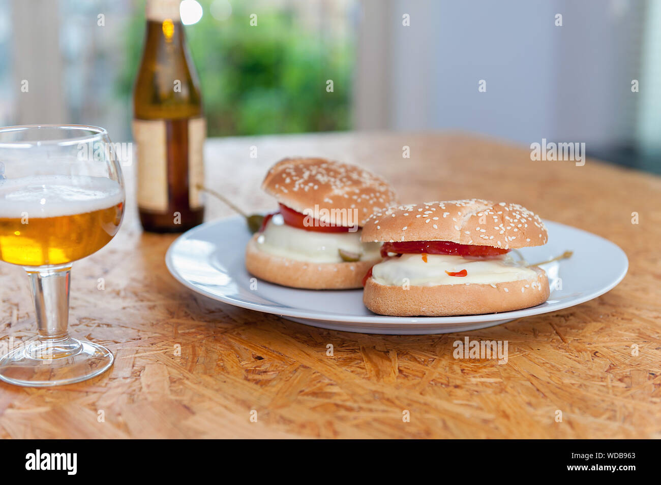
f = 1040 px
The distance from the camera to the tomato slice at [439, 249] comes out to 0.58m.
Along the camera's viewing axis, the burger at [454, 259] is 0.58m out.
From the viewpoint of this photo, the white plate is 0.60m away.
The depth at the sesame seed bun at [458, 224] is 0.57m.
